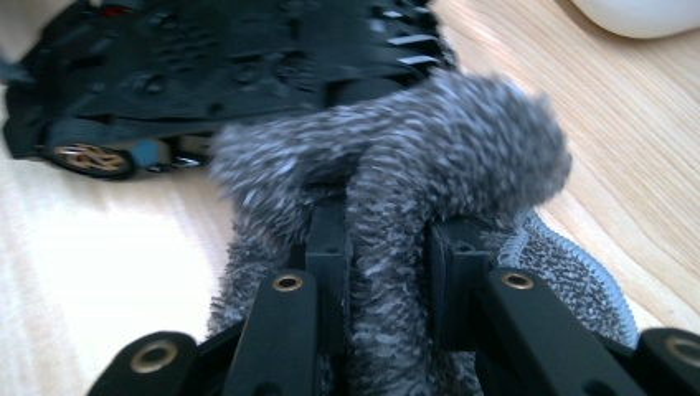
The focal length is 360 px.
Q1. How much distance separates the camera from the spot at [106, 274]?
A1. approximately 0.115 m

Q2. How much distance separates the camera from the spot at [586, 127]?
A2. approximately 0.157 m

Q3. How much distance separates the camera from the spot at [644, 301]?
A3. approximately 0.127 m

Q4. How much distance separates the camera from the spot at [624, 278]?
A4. approximately 0.130 m

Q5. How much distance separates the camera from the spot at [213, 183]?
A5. approximately 0.131 m

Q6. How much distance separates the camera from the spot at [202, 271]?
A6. approximately 0.118 m

